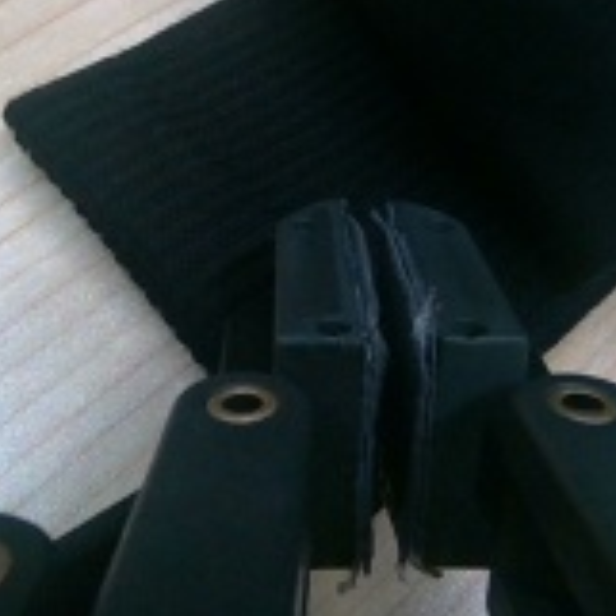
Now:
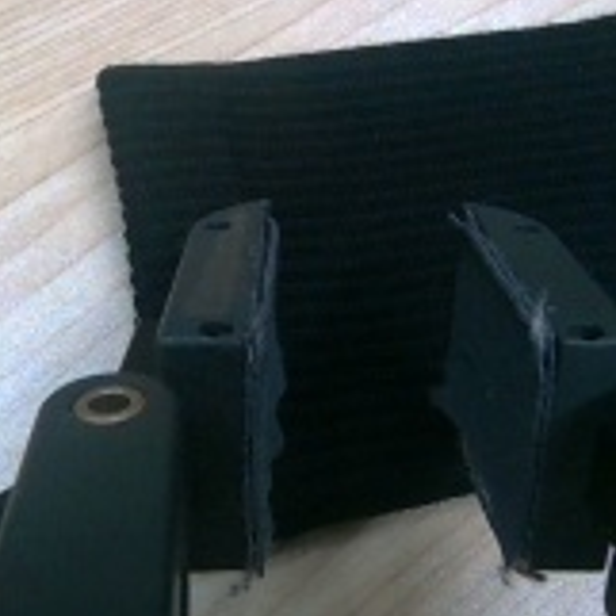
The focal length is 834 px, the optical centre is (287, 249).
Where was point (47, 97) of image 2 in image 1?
out of view
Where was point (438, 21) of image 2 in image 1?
[79, 44]
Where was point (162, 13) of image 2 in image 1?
out of view
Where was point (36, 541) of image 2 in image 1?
on the gripper
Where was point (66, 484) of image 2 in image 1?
on the gripper
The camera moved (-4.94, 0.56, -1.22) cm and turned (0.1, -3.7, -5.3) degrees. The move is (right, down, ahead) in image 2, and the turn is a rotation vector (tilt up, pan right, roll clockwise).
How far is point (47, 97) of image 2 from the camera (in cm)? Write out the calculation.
Match in image 1: out of view, so can't triangulate
Depth by eye ≈ 14.1 cm
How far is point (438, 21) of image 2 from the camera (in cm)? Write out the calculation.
Match in image 1: (79, 44)
Lens distortion: small
Corrected for the turn = (79, 44) rotated by (-0.1, 3.7, 5.3) degrees = (155, 33)
Parallax in x = 155 - 438 = -283 px
Pixels from centre = 155 - 287 = -132 px
Depth = (focal length * move right - pixels from centre * move ahead) / parallax = (834 * (-4.94) - (-132) * (-1.22)) / (-283) = (-4119.96 - 161.04) / (-283) = -4281 / (-283) = 15.1 cm
